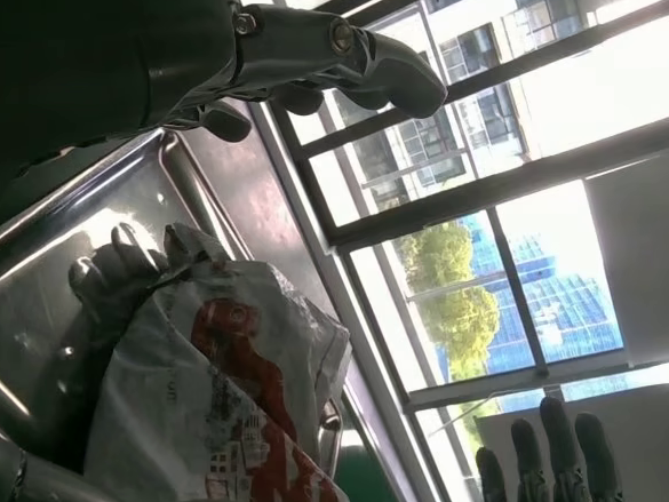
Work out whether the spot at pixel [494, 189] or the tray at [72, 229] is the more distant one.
The spot at pixel [494, 189]
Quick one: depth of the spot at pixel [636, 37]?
209.3 centimetres
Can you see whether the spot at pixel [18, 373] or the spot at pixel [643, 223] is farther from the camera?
The spot at pixel [643, 223]
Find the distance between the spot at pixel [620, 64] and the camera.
212.7 centimetres
